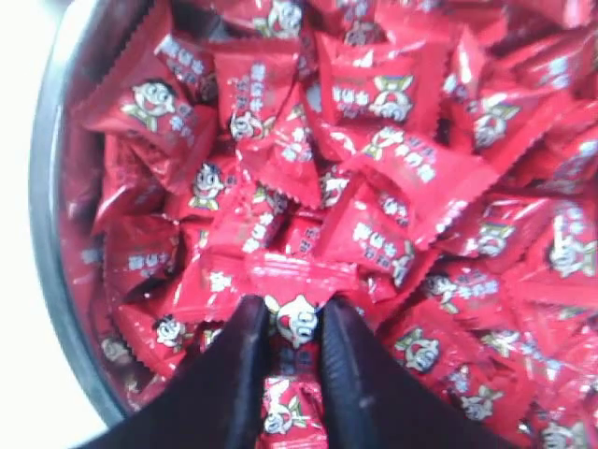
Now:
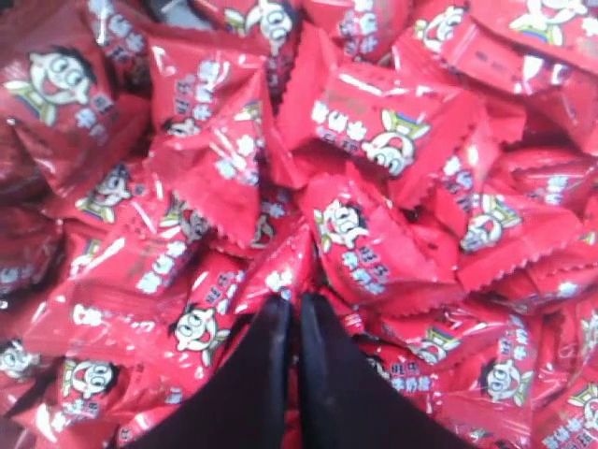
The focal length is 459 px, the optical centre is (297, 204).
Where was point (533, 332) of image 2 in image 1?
[588, 208]
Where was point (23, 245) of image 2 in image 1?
[157, 237]
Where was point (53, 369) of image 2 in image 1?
[197, 339]
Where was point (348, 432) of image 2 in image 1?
on the gripper
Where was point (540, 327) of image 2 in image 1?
[594, 203]
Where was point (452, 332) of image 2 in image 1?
[505, 221]
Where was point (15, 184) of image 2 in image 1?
[142, 195]
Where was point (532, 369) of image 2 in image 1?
[593, 240]
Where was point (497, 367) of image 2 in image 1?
[558, 244]
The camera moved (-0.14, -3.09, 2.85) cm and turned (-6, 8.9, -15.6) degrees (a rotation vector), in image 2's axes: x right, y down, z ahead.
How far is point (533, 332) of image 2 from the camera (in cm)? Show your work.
In image 1: (588, 208)
Lens distortion: small
With the camera's turn undone = (588, 208) rotated by (6, -8.9, 15.6) degrees = (492, 225)
Disparity in y = 225 - 332 = -107 px
Pixels from centre = 225 - 204 = 21 px
Depth = (focal length · move down - pixels from centre · move ahead) / disparity = (459 · (-3.09) - 21 · 2.85) / (-107) = (-1418.31 - 59.85) / (-107) = -1478.16 / (-107) = 13.8 cm
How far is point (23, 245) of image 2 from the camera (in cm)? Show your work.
In image 1: (157, 237)
Lens distortion: small
With the camera's turn undone = (157, 237) rotated by (6, -8.9, 15.6) degrees = (78, 138)
Disparity in y = 138 - 245 = -107 px
Pixels from centre = 138 - 204 = -66 px
Depth = (focal length · move down - pixels from centre · move ahead) / disparity = (459 · (-3.09) - (-66) · 2.85) / (-107) = (-1418.31 - (-188.1)) / (-107) = -1230.21 / (-107) = 11.5 cm
